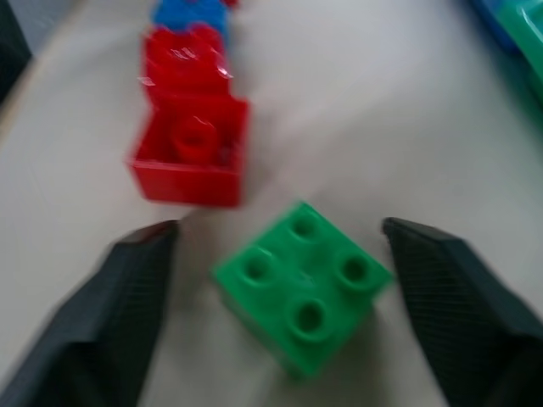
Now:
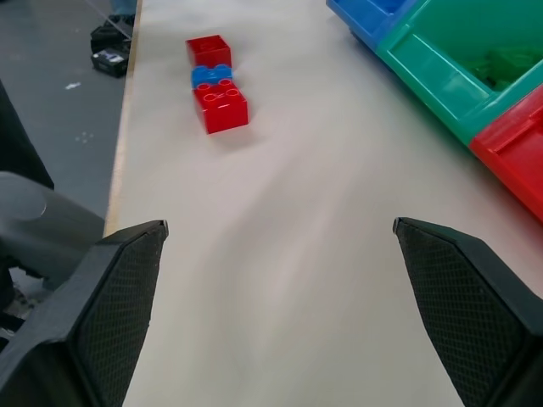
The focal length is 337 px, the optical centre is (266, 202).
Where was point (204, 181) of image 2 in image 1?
[117, 206]
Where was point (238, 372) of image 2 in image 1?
out of view
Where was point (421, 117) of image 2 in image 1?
out of view
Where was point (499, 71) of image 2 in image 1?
out of view
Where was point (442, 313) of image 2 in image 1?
on the gripper
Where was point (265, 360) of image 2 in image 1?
out of view
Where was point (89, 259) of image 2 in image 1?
on the gripper
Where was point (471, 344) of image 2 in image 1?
on the gripper
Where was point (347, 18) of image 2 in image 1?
out of view
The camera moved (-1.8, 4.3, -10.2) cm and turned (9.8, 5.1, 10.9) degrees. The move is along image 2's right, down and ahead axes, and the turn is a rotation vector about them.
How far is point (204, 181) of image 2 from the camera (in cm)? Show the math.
In image 1: (117, 206)
Lens distortion: small
Without the rotation = (117, 206) rotated by (-9.8, -5.1, -10.9) degrees = (85, 299)
Disparity in x = 85 - 204 = -119 px
Pixels from centre = 85 - 266 = -181 px
Depth = (focal length * move right - pixels from centre * move ahead) / disparity = (337 * (-1.8) - (-181) * (-10.2)) / (-119) = (-606.6 - 1846.2) / (-119) = -2452.8 / (-119) = 20.6 cm
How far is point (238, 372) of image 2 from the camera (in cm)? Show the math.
In image 1: out of view, so can't triangulate
Depth ≈ 13.1 cm
